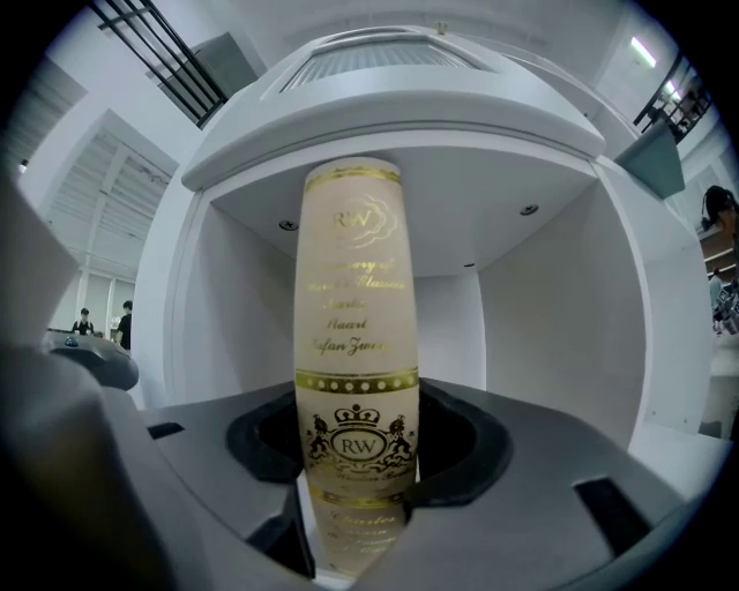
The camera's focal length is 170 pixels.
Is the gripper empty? No, it isn't.
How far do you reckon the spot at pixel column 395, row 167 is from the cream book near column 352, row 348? Roughly 7.9 centimetres in a straight line.
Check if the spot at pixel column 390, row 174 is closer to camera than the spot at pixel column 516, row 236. Yes
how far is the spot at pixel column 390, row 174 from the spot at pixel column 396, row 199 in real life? ~1.4 centimetres
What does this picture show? A wide-angle view shows a dark grey gripper around a cream book spine with gold lettering, in front of an open white cabinet compartment.
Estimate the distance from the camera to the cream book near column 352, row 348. It's 5.6 centimetres away.
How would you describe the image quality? The picture has strong fisheye distortion with dark corners, and it is somewhat soft.
